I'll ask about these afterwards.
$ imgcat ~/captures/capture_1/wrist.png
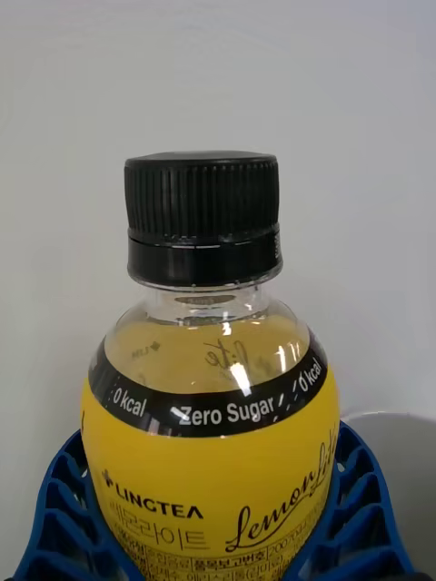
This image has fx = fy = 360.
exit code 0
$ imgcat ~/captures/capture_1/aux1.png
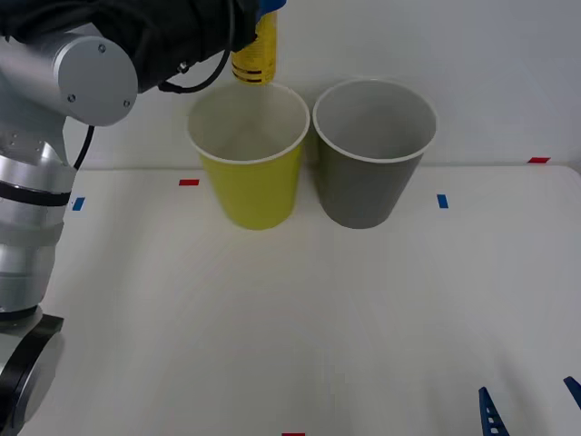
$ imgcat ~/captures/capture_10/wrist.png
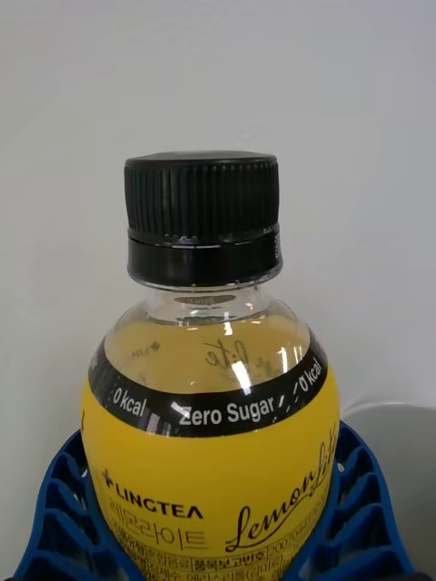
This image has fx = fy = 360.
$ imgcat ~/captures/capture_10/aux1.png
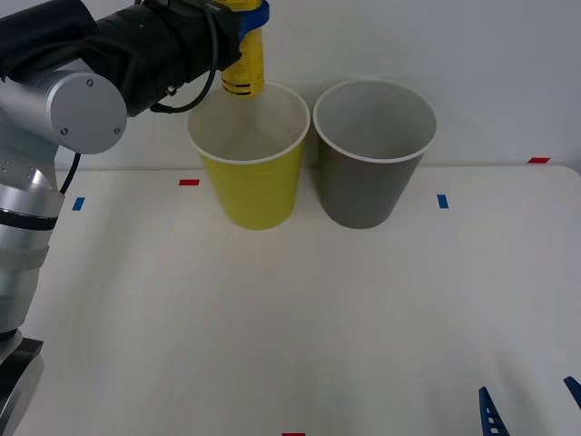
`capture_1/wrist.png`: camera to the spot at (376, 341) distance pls 35.1 cm
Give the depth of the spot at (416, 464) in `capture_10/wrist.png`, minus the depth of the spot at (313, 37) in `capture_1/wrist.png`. 12.8 cm
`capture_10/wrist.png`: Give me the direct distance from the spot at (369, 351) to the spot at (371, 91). 22.6 cm
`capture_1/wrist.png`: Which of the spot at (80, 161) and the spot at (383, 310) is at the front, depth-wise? The spot at (80, 161)
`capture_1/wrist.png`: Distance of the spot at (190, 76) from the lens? 23.6 cm
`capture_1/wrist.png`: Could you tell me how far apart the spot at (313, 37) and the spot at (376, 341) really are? 26.4 cm
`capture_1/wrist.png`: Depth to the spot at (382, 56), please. 26.0 cm
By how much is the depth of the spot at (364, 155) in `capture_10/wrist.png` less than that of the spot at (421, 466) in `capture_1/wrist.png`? 8.8 cm
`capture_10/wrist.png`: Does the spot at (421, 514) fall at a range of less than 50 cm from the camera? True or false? True
